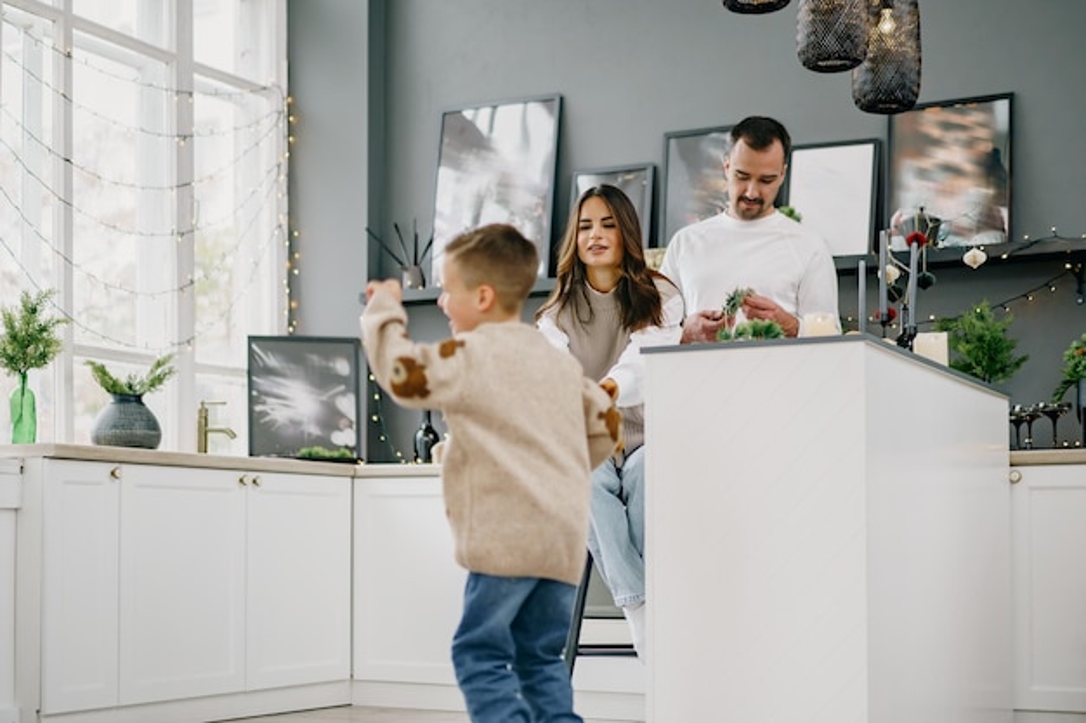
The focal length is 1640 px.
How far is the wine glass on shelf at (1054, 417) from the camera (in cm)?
515.6
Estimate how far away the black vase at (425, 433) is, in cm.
610.5
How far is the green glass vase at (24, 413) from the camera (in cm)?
503.9
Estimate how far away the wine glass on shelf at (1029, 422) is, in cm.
515.8
